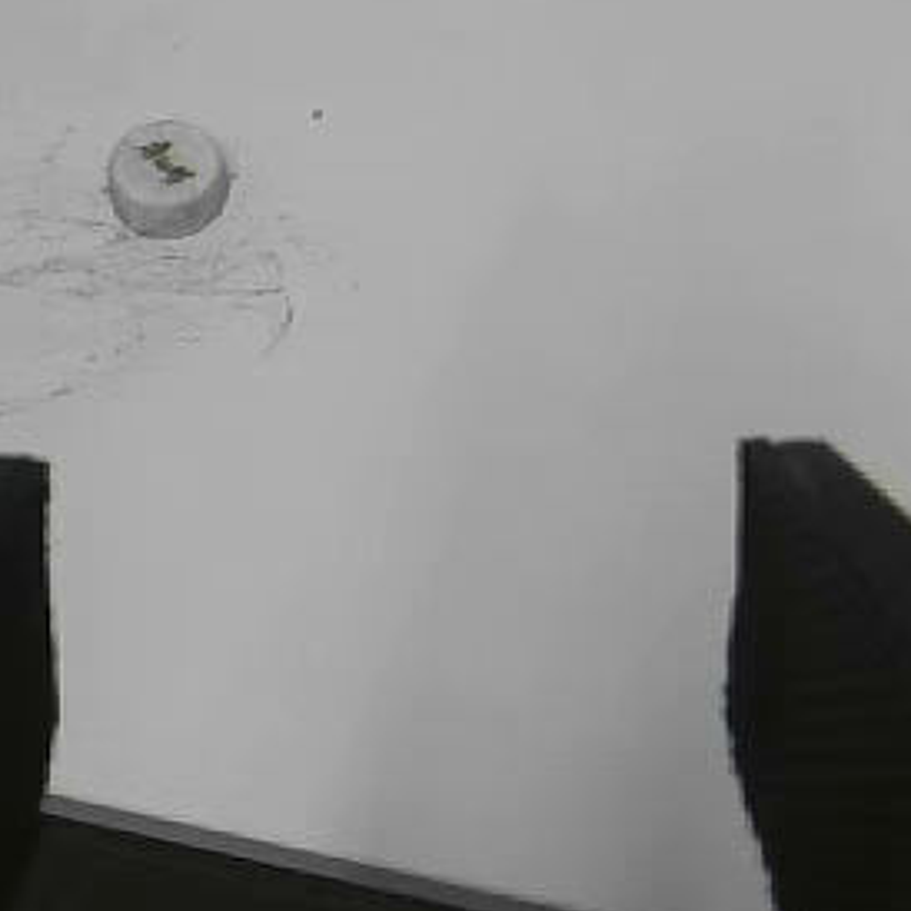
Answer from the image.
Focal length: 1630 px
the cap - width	3.1 cm
